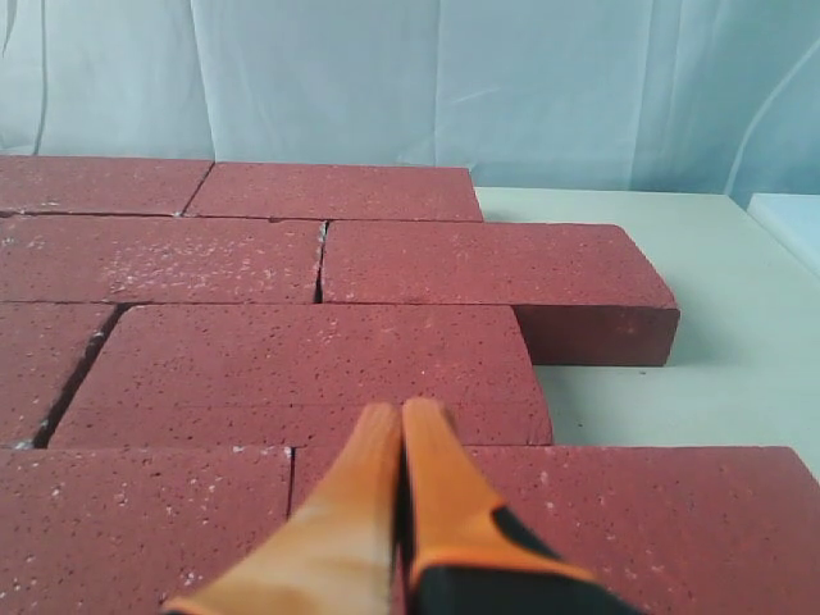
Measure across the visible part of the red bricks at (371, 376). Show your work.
Real size ≈ 23.6 cm
Edges: (87, 376), (534, 376)
Apparent size = 534 - 87 = 447 px
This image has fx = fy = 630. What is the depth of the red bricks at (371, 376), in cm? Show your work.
Depth = focal length · real size / apparent size = 630 · 23.6 / 447 = 33.3 cm
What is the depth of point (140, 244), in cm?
45.0
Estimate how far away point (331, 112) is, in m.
0.683
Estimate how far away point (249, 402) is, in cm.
32.0
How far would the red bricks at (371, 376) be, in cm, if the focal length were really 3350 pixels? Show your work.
Depth = focal length · real size / apparent size = 3350 · 23.6 / 447 = 176.9 cm
